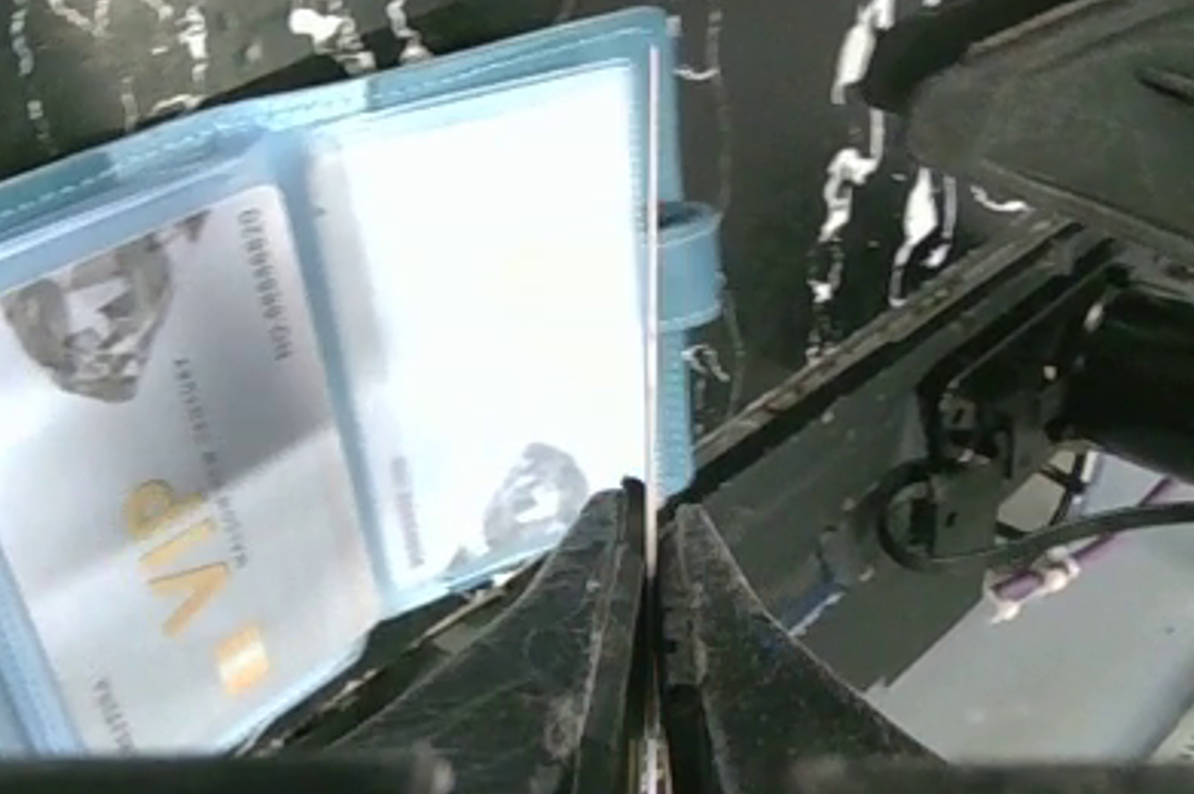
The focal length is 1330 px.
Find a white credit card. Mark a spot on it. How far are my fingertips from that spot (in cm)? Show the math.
Where the fingertips would meet: pixel (645, 516), depth ≈ 14.9 cm
White credit card: pixel (126, 377), depth ≈ 18.4 cm
Ahead = object depth - fingertip depth = 18.4 - 14.9 = 3.5 cm
Right of the fingertips ≈ -7.3 cm
Down from the fingertips ≈ -1.5 cm
Total distance = √(ahead² + right² + down²) = √(3.5² + (-7.3)² + (-1.5)²) = 8.2 cm
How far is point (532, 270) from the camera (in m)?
0.231
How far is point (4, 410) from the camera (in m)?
0.172
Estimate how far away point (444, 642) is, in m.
0.276
